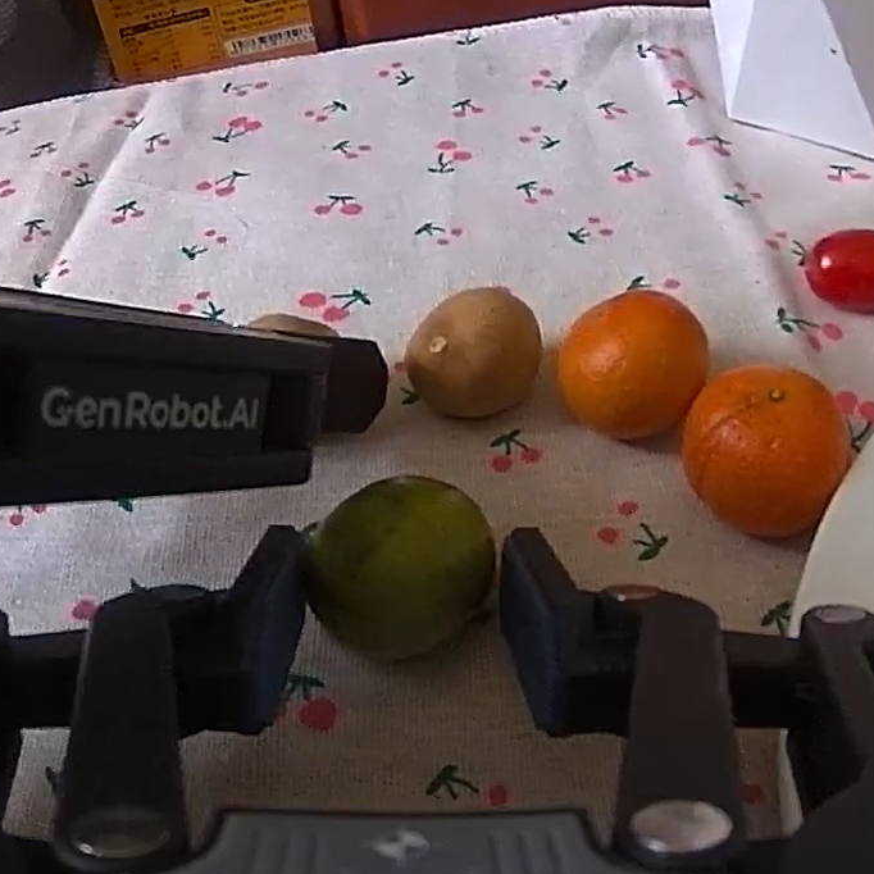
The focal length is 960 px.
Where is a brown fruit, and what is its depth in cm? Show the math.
Location: (472, 358)
Opposite edges: (458, 292), (488, 415)
Span in pixels = sqrt((488 - 458)^2 + (415 - 292)^2) = 127 px
Actual span: about 2.6 cm
Distance from the camera = focal length * actual span / span in pixels = 960 * 2.6 / 127 = 19.7 cm
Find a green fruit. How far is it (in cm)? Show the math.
Location: (400, 565)
Opposite edges: (320, 622), (482, 514)
Span in pixels = sqrt((482 - 320)^2 + (622 - 514)^2) = 195 px
Actual span: about 2.8 cm
Distance from the camera = focal length * actual span / span in pixels = 960 * 2.8 / 195 = 13.8 cm
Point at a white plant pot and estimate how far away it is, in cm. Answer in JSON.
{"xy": [842, 5], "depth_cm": 23.4}
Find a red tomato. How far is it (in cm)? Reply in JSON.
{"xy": [856, 271], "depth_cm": 20.6}
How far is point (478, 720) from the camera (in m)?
0.150
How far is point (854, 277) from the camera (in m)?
0.207
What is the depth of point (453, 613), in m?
0.132
